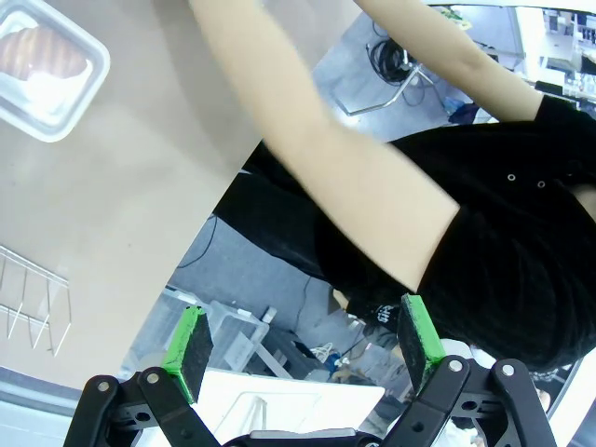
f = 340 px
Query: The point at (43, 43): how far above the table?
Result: It's 4.6 centimetres up.
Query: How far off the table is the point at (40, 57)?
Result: Its height is 4.6 centimetres.
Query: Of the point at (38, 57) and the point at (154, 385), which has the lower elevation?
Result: It's the point at (38, 57).
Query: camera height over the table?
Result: It's 48.9 centimetres up.
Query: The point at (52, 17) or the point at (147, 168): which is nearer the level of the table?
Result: The point at (147, 168) is lower.
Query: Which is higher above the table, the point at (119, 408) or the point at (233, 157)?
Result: The point at (119, 408) is higher.
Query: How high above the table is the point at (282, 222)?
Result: It's 2.0 centimetres up.
